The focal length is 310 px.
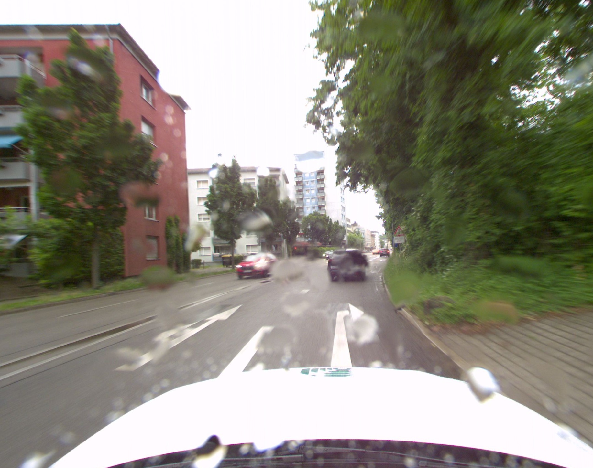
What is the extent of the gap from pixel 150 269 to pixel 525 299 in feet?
73.4

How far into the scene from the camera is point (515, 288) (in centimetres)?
563

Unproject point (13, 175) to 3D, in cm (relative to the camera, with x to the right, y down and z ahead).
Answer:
(-1521, -306, 1852)

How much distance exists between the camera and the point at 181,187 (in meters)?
28.8

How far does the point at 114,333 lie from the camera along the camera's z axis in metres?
6.34

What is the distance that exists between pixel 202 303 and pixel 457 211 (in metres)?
7.78

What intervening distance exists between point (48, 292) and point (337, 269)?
13597 mm

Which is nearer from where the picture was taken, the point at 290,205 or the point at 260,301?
the point at 260,301

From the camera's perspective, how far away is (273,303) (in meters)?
9.02

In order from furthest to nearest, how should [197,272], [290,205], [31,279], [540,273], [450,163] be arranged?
1. [290,205]
2. [197,272]
3. [31,279]
4. [450,163]
5. [540,273]

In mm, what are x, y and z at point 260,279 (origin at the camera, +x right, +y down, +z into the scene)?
(-1874, 2460, 17093)

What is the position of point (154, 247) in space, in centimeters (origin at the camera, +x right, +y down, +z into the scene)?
(-1028, 104, 2389)

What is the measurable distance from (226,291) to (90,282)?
33.2 feet

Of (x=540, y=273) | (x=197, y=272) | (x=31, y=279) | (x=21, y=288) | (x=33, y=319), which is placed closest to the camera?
(x=540, y=273)

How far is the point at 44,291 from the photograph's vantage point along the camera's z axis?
1556 cm

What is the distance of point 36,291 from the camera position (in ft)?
50.3

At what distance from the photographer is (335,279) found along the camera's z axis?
15719 mm

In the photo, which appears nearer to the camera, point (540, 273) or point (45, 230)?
point (540, 273)

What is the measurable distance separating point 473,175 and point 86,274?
18.4 metres

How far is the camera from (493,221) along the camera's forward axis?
6611 millimetres

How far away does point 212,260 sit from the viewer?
5330 cm

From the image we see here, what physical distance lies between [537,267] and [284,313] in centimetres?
543

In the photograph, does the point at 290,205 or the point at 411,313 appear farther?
the point at 290,205
